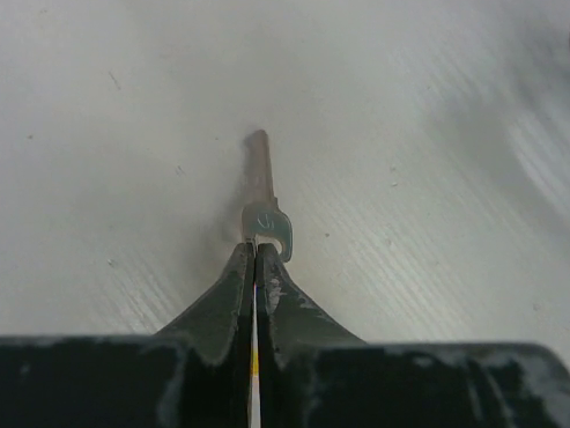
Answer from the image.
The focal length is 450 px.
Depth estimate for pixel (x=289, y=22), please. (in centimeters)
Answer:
18.0cm.
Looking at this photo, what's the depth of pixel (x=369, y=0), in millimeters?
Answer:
184mm.
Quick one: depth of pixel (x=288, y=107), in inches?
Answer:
7.0in.
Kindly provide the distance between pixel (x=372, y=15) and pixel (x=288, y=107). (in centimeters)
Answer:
5.3cm.
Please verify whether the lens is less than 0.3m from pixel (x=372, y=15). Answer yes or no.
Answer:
Yes.
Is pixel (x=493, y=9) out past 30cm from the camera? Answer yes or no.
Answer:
No.
